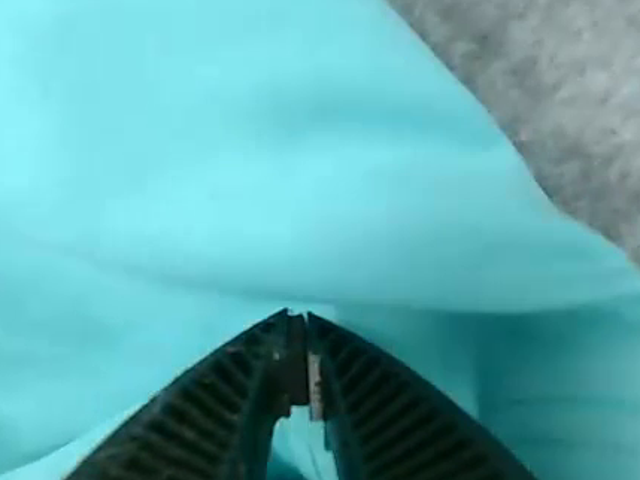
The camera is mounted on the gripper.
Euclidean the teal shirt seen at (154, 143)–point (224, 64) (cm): 2.1
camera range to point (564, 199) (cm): 12.9
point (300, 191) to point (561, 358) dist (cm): 6.1
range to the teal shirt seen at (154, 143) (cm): 12.8
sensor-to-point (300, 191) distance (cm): 12.5
